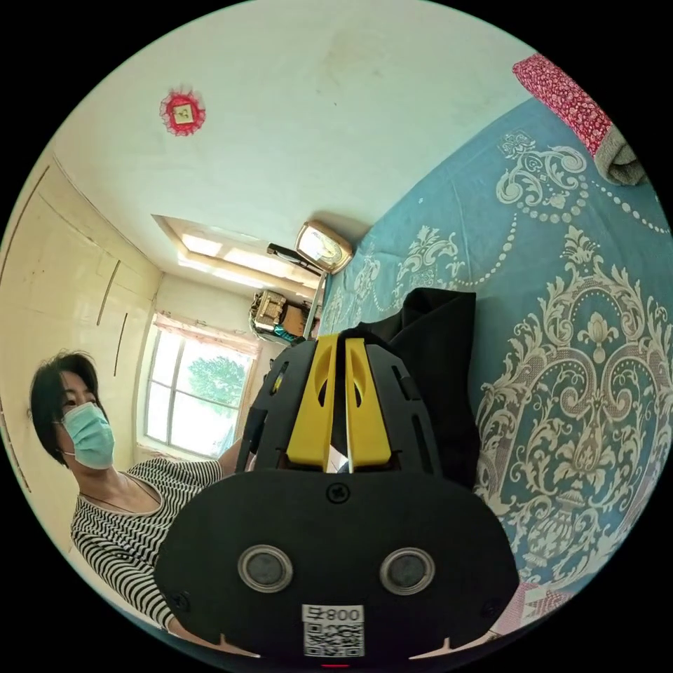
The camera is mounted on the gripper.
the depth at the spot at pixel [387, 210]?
0.89 m

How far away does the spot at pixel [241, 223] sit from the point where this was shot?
1.28 m

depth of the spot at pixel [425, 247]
0.55 m

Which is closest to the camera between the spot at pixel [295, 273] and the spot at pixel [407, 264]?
the spot at pixel [407, 264]

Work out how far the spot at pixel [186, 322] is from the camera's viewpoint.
3.07 m

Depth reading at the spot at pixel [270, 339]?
3.13 m

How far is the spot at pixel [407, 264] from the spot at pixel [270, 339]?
2.85 m

